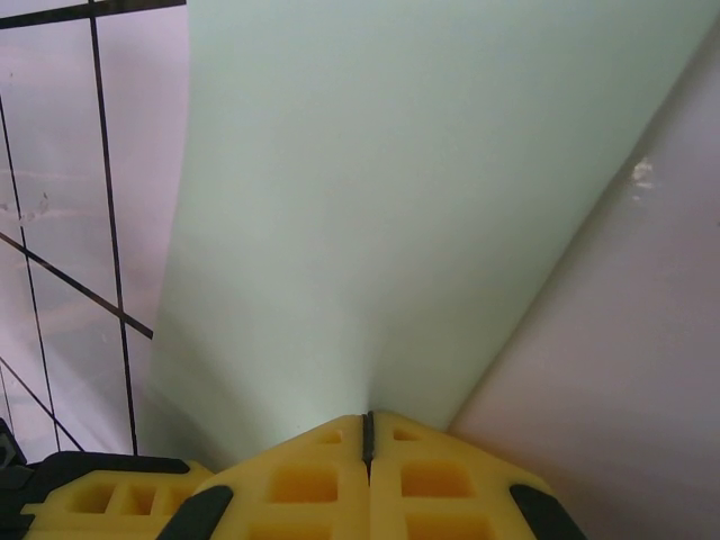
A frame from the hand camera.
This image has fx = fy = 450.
Would the spot at <207, 296> be farther from the viewpoint than the spot at <514, 83>?

yes

Would the spot at <253, 342> be farther from the viewpoint than the spot at <101, 441>?

no

Would the spot at <717, 361> be farther from the viewpoint than the spot at <264, 297>?

no

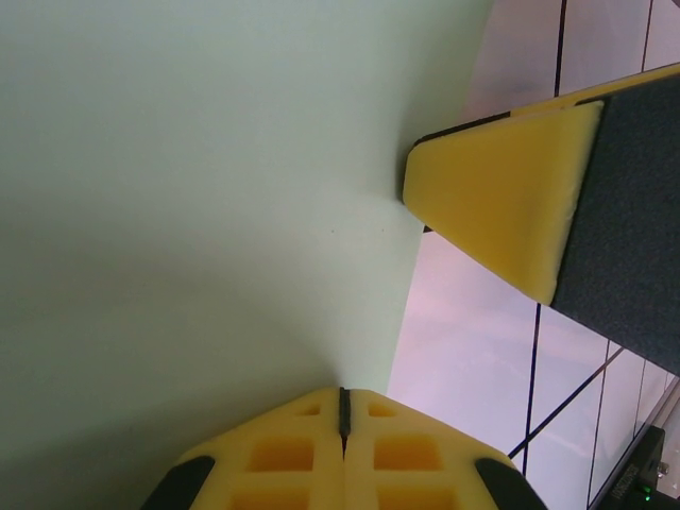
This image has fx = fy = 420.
Would the spot at <259, 186> be farther from the viewpoint than the spot at <383, 253>?

no

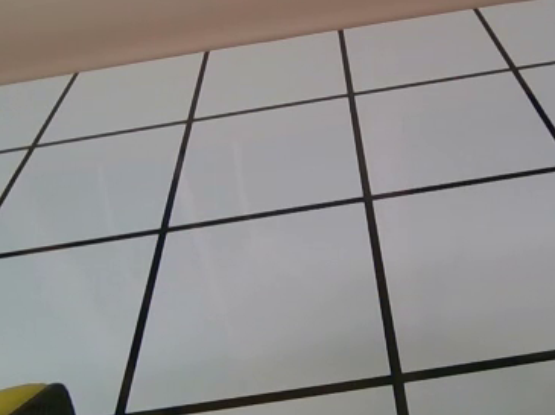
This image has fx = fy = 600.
Would the spot at <364, 251> be farther from the viewpoint than the spot at <101, 157>?

no

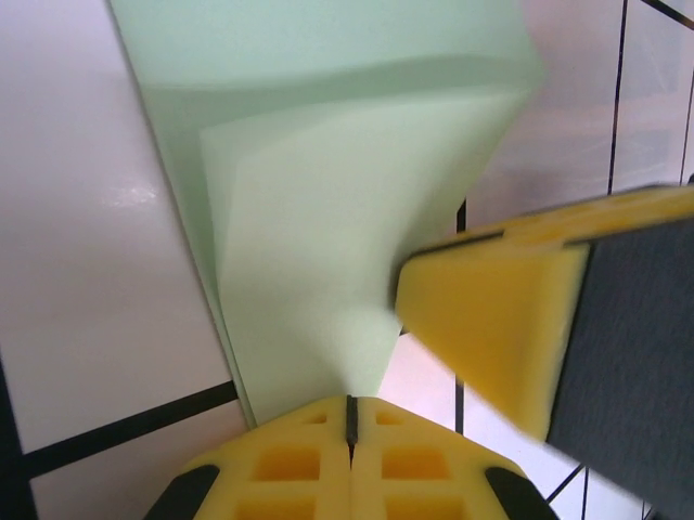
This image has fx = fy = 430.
Would the spot at <350, 204> be farther from the viewpoint than the spot at <105, 206>?

yes

